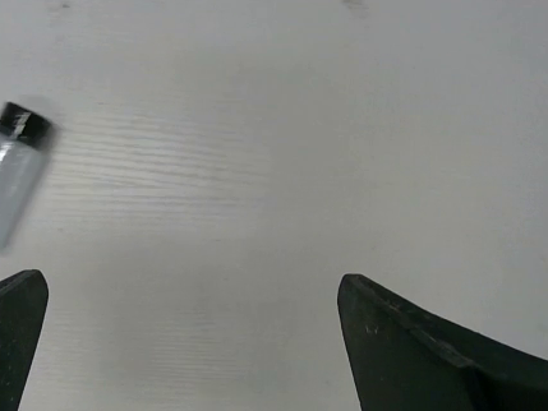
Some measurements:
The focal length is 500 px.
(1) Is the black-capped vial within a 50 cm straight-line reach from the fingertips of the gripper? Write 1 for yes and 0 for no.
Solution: 1
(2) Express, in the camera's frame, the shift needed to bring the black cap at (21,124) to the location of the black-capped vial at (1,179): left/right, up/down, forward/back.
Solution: left: 1.5 cm, down: 3.2 cm, forward: 0.7 cm
